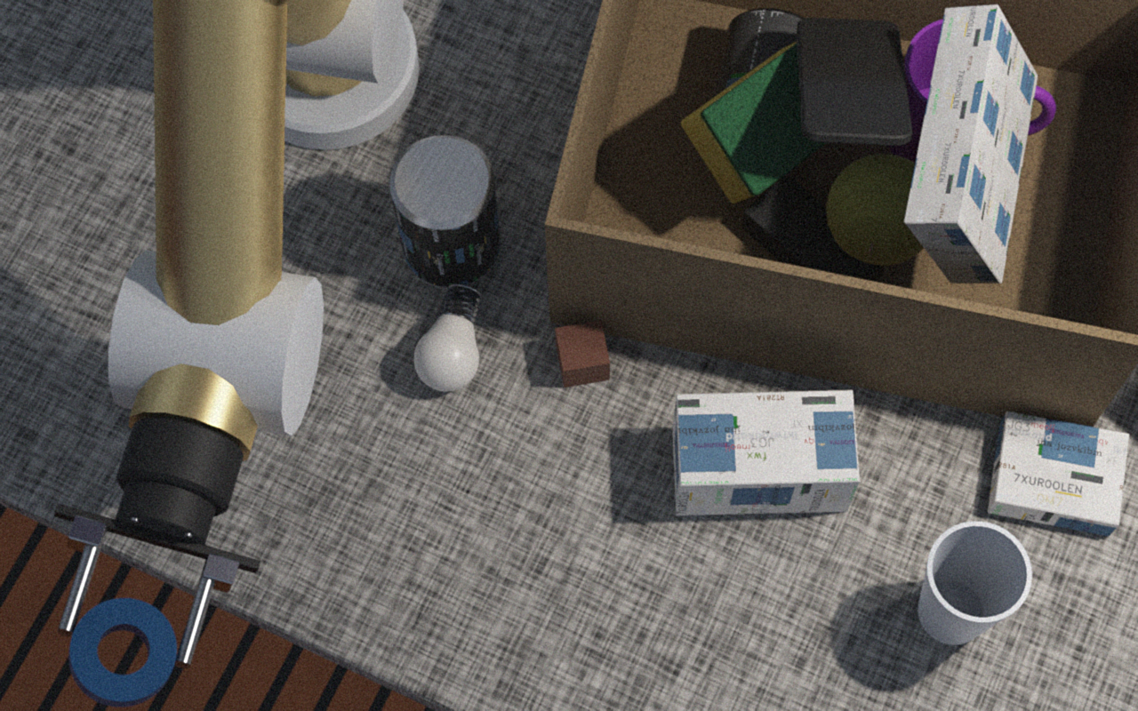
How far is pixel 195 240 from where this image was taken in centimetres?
124.0

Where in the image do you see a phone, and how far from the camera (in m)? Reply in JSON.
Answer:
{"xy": [853, 82], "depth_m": 1.359}

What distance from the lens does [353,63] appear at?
1.421 metres

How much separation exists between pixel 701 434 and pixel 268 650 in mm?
1085

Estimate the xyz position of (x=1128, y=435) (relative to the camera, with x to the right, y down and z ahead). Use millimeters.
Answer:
(397, 57, 1403)

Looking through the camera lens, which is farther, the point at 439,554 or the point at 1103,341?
the point at 439,554

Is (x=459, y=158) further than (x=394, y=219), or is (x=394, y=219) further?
(x=394, y=219)

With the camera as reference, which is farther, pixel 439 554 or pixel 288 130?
pixel 288 130

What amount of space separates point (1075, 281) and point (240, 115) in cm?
64.4

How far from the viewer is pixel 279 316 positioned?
1.268 m

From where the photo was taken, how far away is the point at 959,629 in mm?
1315

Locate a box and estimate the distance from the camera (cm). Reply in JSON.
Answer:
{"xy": [801, 232], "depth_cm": 146.1}

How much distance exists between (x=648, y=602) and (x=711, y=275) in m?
0.240

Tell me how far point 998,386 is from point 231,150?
558 millimetres

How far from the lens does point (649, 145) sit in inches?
59.87

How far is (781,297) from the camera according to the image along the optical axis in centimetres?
133.4

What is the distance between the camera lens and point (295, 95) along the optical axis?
1504 millimetres

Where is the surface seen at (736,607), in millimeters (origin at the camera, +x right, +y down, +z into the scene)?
(118, 177, 1390)

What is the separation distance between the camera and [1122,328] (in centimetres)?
134.6
